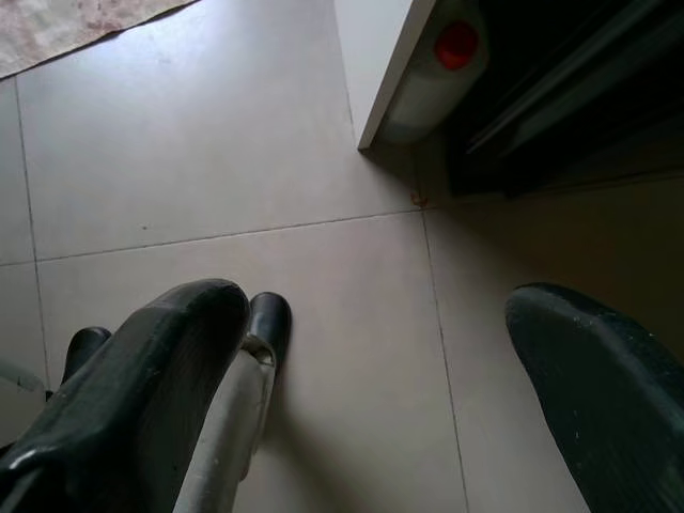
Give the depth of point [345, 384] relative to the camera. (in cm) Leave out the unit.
65.0
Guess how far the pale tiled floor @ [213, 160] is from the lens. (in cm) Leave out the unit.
66.2
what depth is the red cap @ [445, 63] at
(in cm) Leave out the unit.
43.5
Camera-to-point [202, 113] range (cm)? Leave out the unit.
66.4
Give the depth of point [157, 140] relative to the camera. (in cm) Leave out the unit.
66.2
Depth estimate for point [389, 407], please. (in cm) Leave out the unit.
65.3
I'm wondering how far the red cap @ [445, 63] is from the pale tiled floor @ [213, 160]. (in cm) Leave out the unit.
38.2
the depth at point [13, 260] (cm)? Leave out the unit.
65.1
